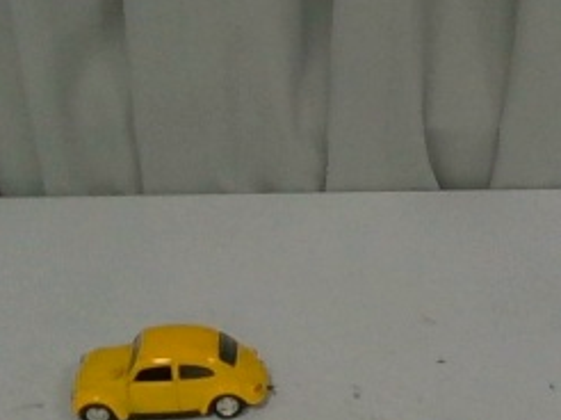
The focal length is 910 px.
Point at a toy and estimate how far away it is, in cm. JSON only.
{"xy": [179, 370], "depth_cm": 47.9}
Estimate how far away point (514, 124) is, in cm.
64.4
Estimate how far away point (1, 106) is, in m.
0.650
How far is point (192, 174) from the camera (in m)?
0.659
